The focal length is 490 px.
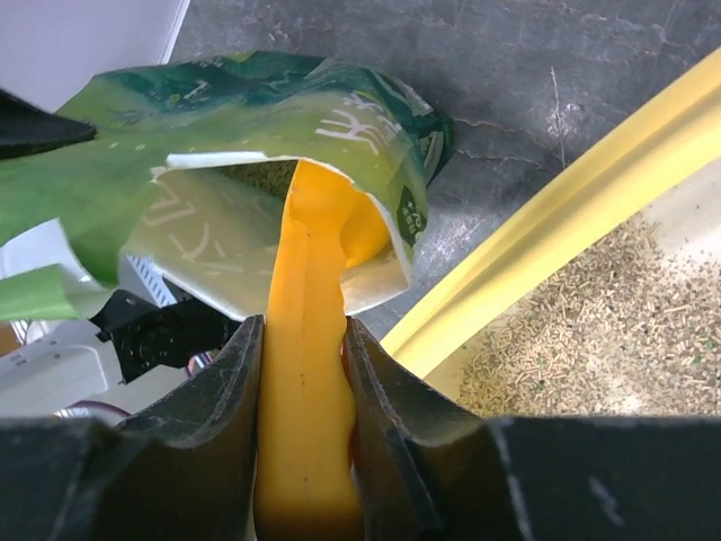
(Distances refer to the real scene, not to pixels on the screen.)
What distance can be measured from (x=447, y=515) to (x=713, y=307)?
1.040 ft

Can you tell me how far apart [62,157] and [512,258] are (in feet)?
0.683

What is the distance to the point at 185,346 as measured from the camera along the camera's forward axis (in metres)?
0.474

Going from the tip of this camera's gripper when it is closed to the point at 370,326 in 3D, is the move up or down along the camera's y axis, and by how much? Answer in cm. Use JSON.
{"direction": "down", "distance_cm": 3.2}

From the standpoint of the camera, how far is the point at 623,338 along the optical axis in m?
0.328

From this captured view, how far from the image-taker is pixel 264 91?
10.26 inches

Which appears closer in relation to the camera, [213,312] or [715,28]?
[715,28]

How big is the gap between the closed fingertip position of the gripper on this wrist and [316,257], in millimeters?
23

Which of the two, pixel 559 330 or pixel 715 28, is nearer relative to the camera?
pixel 715 28

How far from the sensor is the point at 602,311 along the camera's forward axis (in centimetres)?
33.3

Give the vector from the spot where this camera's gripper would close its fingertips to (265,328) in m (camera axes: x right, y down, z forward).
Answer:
(-0.009, -0.002, -0.018)

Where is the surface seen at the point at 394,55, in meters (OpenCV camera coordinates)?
(0.026, -0.167, 0.381)

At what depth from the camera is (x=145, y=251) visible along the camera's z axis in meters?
0.192

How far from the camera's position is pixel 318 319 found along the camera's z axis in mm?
130

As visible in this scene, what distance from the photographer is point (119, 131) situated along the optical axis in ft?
0.754

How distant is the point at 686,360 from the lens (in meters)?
0.310

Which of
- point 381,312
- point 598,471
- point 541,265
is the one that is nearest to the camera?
point 598,471

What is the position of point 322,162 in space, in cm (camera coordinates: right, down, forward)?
(-1.4, -3.8, 17.2)

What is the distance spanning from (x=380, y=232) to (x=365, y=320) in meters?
0.251

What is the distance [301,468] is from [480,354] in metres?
0.310

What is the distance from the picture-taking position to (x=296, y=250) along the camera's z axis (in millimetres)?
155

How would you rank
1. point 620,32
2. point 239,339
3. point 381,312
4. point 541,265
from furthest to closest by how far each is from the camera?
point 381,312 > point 620,32 > point 541,265 > point 239,339

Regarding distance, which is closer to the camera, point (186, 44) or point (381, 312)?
point (381, 312)

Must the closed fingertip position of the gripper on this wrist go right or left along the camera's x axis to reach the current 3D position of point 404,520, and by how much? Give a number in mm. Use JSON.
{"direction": "right", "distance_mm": 22}

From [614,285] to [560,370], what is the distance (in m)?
0.070

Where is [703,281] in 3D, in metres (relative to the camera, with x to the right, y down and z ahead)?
(0.198, 0.006, 0.301)
